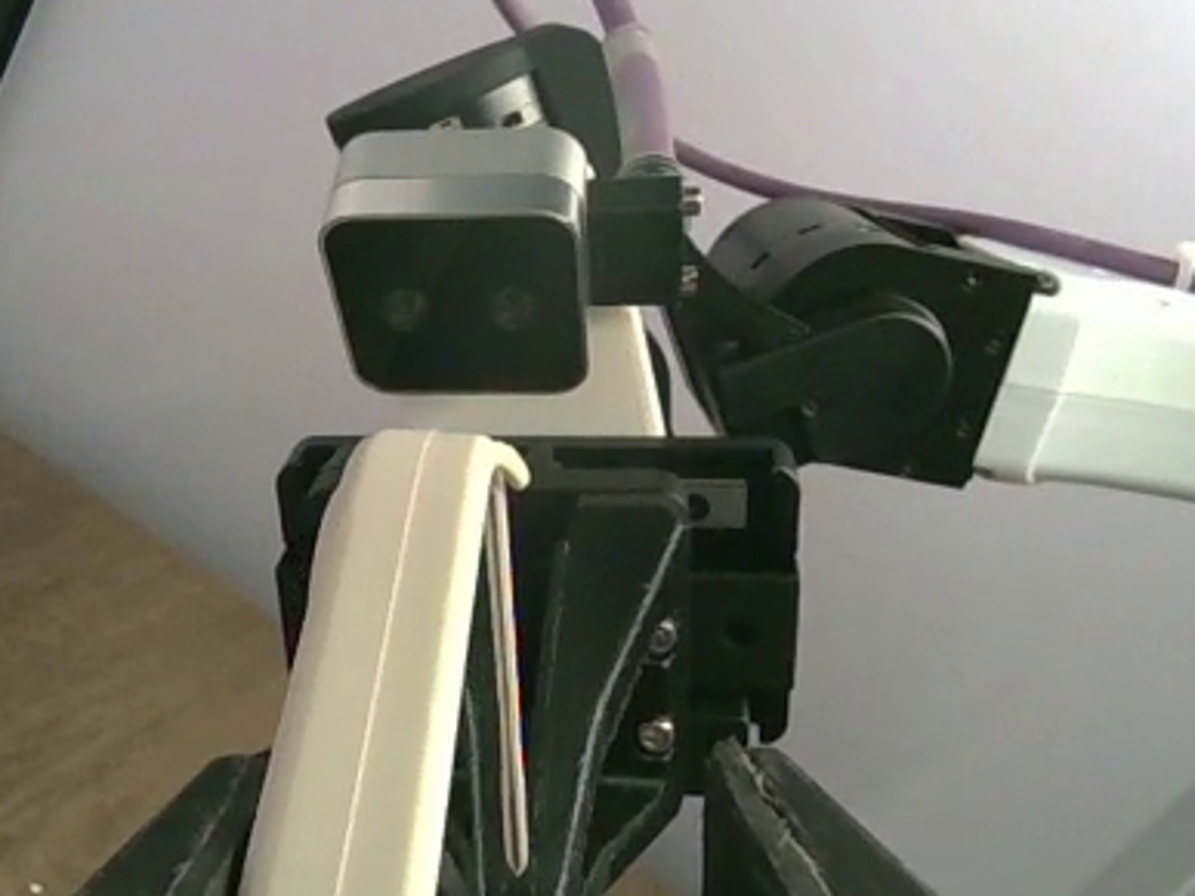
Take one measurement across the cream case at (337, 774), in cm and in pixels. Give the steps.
Actual size ≈ 1.3 cm
Endpoints: (270, 762), (449, 796)
Size in pixels = √((449 - 270)² + (796 - 762)²) = 182 px
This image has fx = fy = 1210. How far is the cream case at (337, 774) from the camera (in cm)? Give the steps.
Depth = focal length · actual size / size in pixels = 1210 · 1.3 / 182 = 8.6 cm
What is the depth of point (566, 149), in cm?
19.9
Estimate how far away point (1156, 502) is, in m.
0.671
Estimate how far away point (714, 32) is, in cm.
70.3
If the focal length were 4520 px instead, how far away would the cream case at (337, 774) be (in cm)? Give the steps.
Depth = focal length · actual size / size in pixels = 4520 · 1.3 / 182 = 32.3 cm
